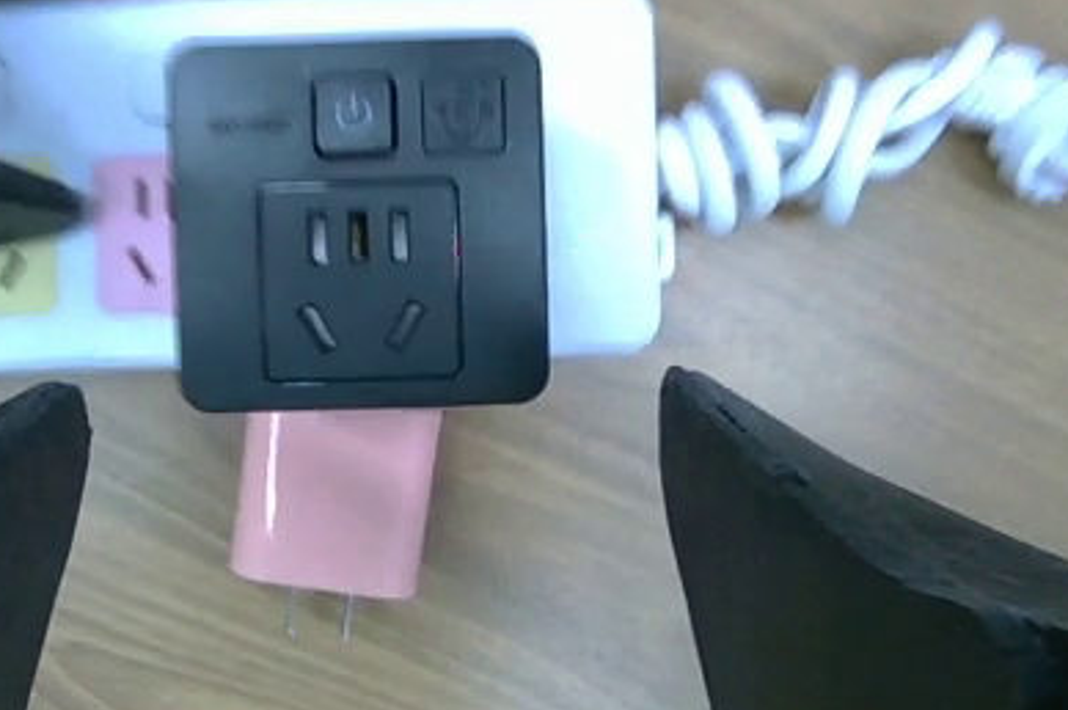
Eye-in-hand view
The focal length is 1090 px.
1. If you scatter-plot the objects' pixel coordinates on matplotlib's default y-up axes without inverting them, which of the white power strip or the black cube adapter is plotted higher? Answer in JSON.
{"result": "the black cube adapter"}
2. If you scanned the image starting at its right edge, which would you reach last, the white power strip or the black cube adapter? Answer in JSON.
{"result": "the white power strip"}
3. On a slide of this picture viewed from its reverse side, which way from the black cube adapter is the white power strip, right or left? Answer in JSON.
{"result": "right"}
